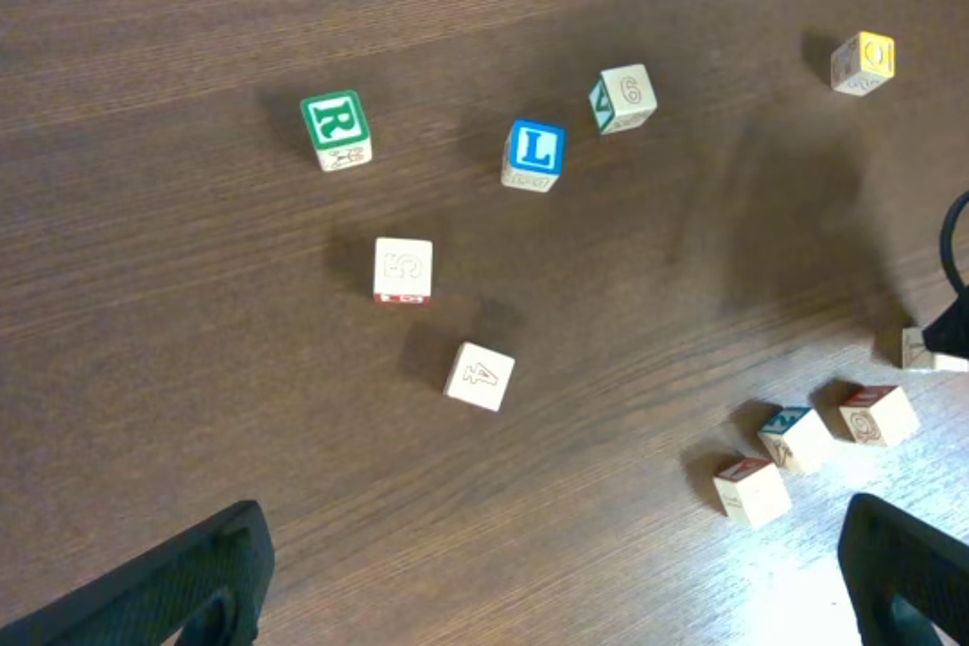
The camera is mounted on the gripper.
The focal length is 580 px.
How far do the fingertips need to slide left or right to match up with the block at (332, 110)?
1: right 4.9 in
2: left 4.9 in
2: left 4.9 in

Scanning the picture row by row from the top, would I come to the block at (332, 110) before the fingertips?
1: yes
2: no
1: yes

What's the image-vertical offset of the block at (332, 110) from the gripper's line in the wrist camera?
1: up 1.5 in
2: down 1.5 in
1: up 1.5 in

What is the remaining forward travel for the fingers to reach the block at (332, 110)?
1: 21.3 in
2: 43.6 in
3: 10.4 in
3: 10.4 in

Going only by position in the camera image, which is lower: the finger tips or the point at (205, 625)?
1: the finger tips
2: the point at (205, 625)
2: the point at (205, 625)

